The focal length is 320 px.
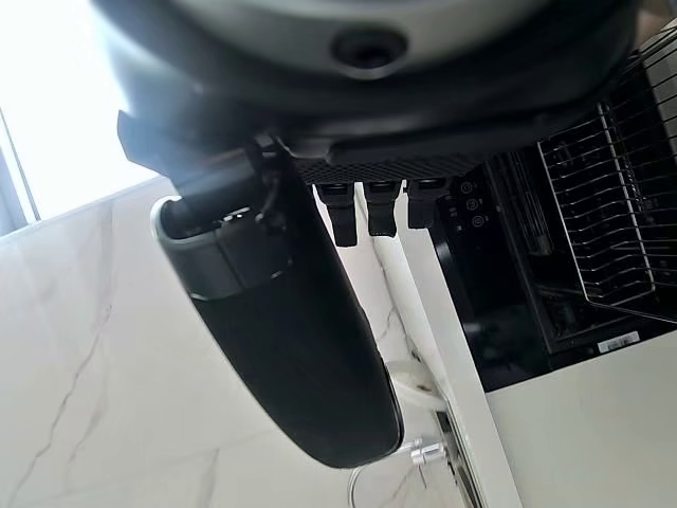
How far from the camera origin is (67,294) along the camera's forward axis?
0.930 metres

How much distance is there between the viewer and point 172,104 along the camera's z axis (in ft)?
0.166

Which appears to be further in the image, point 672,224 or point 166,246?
point 672,224

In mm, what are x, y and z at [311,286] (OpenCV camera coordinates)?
(-6, 5, 69)

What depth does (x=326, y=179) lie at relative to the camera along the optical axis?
82mm

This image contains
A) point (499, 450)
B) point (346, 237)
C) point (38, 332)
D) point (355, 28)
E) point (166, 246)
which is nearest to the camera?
point (355, 28)

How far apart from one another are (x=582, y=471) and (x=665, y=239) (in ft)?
1.103

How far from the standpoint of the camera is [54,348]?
0.939m

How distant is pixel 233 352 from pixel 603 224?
567 millimetres

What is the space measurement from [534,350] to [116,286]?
102.7 centimetres

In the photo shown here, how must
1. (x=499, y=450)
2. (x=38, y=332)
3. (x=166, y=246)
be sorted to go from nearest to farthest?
(x=166, y=246), (x=499, y=450), (x=38, y=332)

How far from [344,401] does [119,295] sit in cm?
105.0

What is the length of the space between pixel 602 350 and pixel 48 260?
1311 mm

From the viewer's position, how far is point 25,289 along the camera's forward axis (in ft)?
3.073

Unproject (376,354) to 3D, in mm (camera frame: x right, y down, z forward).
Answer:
(10, 24, 85)

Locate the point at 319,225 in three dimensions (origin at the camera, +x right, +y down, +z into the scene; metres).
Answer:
(-0.004, -0.009, 0.070)

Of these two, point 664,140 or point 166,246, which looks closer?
point 166,246

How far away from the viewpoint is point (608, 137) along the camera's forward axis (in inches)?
17.56

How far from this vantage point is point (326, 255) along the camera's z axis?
72 millimetres

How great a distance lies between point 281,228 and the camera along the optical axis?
0.064 m

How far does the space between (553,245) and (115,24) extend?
537mm

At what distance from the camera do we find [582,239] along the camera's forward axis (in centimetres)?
46.1
